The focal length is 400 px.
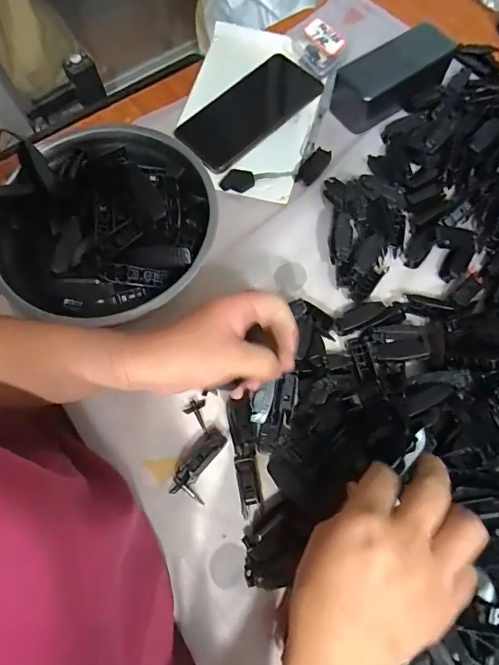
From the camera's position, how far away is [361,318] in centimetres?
37.0

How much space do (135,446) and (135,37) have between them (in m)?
1.53

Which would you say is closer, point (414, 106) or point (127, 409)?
point (127, 409)

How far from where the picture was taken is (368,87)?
0.42 meters

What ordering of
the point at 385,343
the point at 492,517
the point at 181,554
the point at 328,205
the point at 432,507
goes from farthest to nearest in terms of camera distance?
the point at 328,205 → the point at 385,343 → the point at 181,554 → the point at 492,517 → the point at 432,507

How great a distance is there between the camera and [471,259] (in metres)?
0.40

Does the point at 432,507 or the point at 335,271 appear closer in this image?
the point at 432,507

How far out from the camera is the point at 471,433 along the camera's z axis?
12.62 inches

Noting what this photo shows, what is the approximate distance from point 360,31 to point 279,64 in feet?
0.35

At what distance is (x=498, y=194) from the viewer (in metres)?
0.39

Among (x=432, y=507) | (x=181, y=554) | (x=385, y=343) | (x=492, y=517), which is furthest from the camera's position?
(x=385, y=343)

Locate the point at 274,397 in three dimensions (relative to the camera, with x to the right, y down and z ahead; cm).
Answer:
(2.1, 5.5, 34.0)

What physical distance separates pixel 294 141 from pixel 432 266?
0.20 m

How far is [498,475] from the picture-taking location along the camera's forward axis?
308 mm

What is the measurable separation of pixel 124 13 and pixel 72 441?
1.50m

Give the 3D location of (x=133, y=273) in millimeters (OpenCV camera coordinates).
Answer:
(-99, -51, 346)

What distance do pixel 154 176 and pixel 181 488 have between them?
0.27m

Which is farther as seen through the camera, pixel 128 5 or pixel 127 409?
pixel 128 5

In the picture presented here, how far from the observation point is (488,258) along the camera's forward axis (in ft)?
1.29

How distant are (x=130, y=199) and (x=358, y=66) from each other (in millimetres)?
280

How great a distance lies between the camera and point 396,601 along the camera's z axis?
0.674ft

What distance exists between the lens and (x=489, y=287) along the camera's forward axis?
1.260 feet

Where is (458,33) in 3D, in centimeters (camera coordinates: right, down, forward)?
(26.7, -38.2, 51.5)
